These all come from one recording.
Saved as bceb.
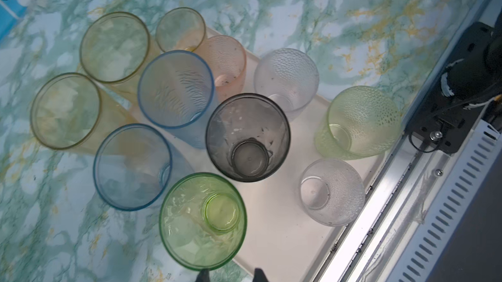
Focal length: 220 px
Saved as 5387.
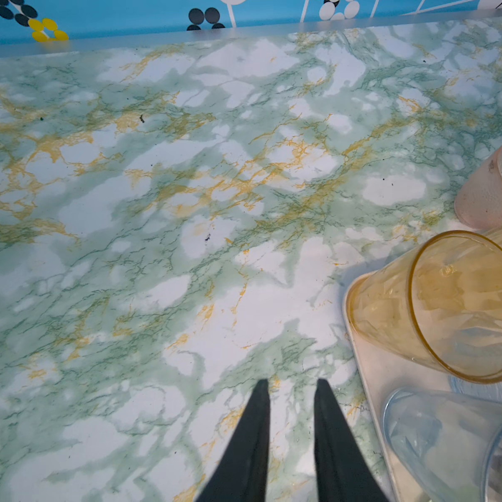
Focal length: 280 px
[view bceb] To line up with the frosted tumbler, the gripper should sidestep left.
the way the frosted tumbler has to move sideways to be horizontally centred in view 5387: left.
